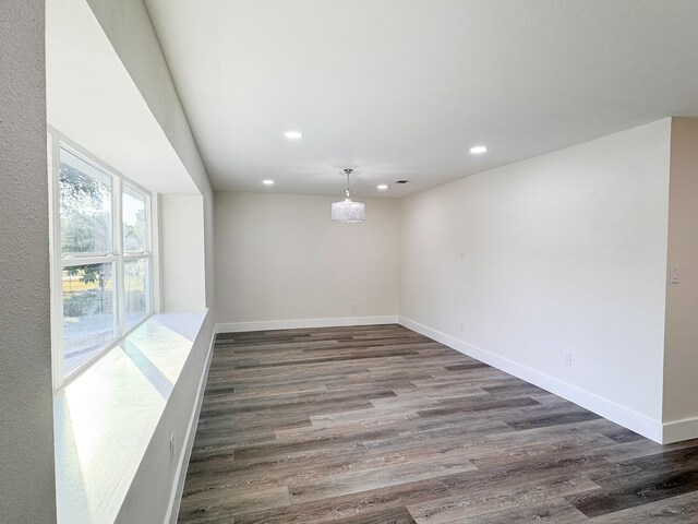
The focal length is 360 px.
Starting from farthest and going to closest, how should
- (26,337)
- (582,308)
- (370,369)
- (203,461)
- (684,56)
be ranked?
(370,369), (582,308), (203,461), (684,56), (26,337)

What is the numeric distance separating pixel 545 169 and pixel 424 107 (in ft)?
6.10

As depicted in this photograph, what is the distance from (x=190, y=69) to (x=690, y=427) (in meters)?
4.12

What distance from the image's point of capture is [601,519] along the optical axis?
191 cm

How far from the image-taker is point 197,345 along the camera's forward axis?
2.98 meters

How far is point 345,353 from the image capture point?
4.91 m

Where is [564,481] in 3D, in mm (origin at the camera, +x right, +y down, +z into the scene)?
(1296, 1322, 2195)

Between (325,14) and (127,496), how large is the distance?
1.78 metres

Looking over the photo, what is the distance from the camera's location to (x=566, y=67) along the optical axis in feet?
6.14

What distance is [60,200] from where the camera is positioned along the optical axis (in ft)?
5.46

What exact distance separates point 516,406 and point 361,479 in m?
1.74

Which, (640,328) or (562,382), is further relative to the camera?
(562,382)

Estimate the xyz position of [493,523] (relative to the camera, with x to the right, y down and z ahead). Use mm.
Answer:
(741, 1339, 1870)

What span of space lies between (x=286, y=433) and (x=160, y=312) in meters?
1.84

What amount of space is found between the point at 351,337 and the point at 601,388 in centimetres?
337

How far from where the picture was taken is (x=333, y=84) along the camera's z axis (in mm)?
2059

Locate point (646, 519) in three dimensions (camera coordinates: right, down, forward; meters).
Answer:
(1.56, 1.34, 1.91)

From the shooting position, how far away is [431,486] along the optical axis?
2.16m

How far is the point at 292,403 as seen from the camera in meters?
3.32

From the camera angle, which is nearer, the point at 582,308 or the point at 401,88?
the point at 401,88

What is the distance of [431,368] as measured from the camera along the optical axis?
4281 mm

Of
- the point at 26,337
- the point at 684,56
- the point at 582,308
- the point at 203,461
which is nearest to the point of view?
the point at 26,337

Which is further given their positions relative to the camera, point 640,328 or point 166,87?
point 640,328
